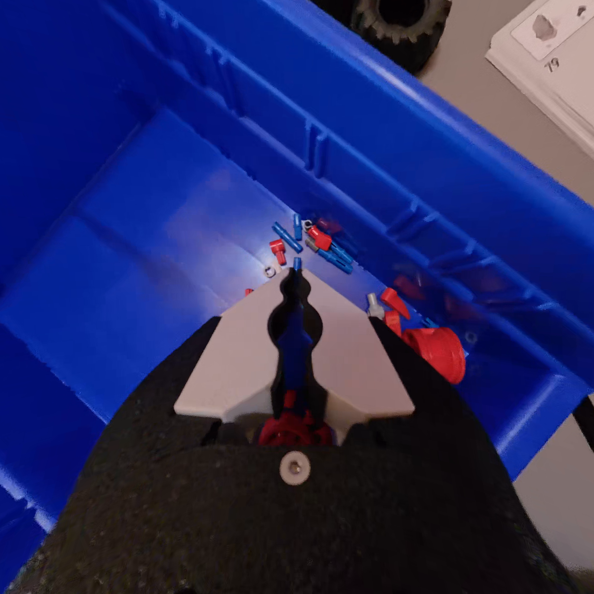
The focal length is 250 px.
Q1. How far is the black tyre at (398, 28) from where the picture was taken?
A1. I'd estimate 13.9 centimetres.

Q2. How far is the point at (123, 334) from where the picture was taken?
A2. I'd estimate 16.2 centimetres.

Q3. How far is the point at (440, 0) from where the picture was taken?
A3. I'd estimate 13.9 centimetres.

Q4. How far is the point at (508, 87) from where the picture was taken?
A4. I'd estimate 16.0 centimetres.

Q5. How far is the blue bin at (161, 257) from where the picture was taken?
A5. I'd estimate 16.4 centimetres.

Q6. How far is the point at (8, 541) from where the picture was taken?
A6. I'd estimate 9.8 centimetres.

